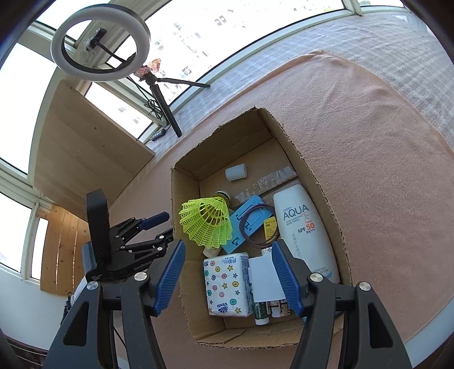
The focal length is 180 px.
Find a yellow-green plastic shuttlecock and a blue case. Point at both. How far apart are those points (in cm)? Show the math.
Yellow-green plastic shuttlecock: pixel (204, 218), depth ~ 20.2 cm
Blue case: pixel (256, 219), depth ~ 21.1 cm
Difference across the image ~ 6.2 cm
Depth difference = 21.1 - 20.2 = 0.9 cm
Total distance = sqrt(difference across the image**2 + depth difference**2) = sqrt(6.2**2 + 0.9**2) = 6.3 cm
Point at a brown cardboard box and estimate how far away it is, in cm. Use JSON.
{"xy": [254, 140], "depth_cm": 25.1}
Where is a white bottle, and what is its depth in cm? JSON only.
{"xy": [301, 228], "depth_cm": 15.5}
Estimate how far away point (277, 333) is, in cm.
13.0
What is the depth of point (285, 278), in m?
0.085
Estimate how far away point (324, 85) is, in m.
0.228
